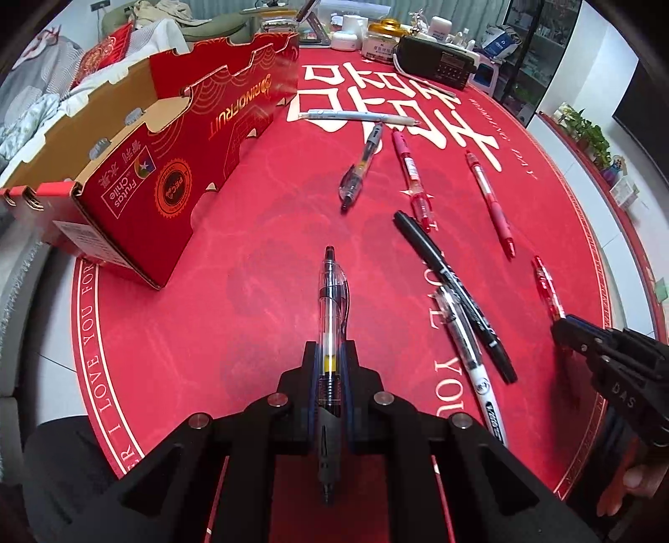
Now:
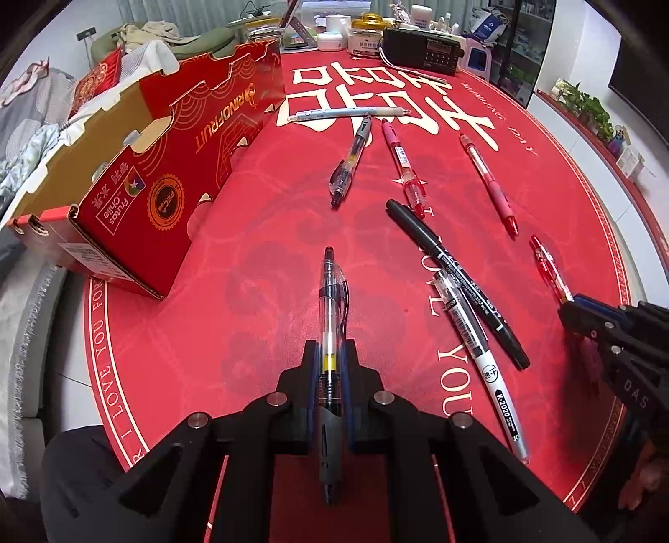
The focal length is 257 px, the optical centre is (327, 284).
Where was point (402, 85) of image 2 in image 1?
[413, 94]
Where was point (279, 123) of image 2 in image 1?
[289, 119]
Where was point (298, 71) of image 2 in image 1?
[310, 67]
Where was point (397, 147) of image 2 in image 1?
[407, 158]
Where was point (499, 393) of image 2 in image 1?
[488, 404]
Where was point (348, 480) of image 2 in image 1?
[346, 482]
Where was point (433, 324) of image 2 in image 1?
[431, 336]
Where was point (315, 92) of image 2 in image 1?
[327, 91]
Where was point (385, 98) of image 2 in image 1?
[395, 106]
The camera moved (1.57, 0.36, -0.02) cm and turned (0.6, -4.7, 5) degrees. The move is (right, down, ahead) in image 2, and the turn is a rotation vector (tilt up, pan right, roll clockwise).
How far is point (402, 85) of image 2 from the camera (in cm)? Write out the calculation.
In image 1: (413, 94)
Lens distortion: too large to triangulate
Depth by eye ≈ 29.6 cm
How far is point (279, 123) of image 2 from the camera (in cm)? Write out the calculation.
In image 1: (289, 119)
Lens distortion: too large to triangulate
Depth by eye ≈ 23.4 cm
